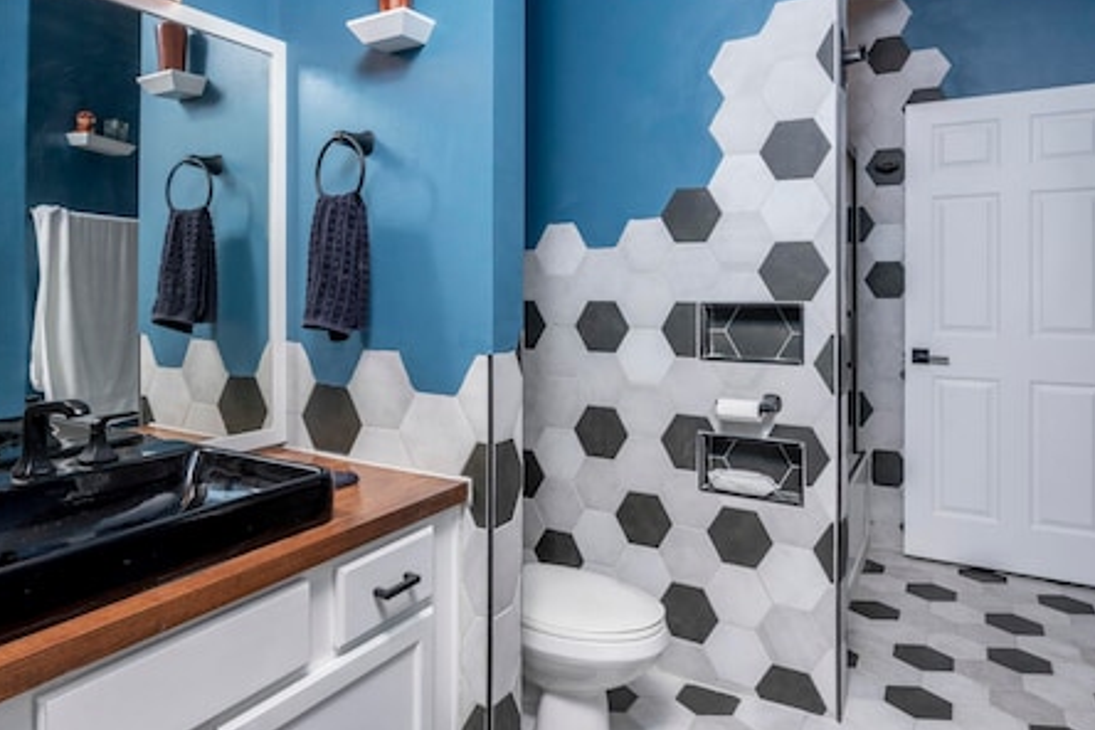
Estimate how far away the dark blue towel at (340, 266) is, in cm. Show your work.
Edges: (347, 192), (336, 339)
Real size ~ 32.4 cm
Size in the image = sqrt((347 - 336)**2 + (339 - 192)**2) = 147 px
Focal length ~ 740 px
Distance from the camera = focal length * real size / size in the image = 740 * 32.4 / 147 = 163.1 cm
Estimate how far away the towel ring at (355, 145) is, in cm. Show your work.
Edges: (357, 131), (357, 193)
Real size ~ 14.1 cm
Size in the image = 193 - 131 = 62 px
Distance from the camera = focal length * real size / size in the image = 740 * 14.1 / 62 = 168.3 cm
